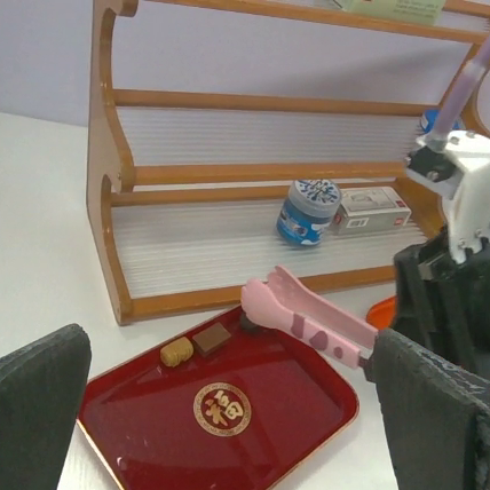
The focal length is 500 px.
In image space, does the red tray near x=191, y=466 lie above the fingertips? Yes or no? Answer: No.
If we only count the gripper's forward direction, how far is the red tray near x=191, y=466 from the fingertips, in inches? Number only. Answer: 2.4
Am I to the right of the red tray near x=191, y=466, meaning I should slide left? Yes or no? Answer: Yes.
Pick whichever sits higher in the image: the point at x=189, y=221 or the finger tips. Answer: The point at x=189, y=221.
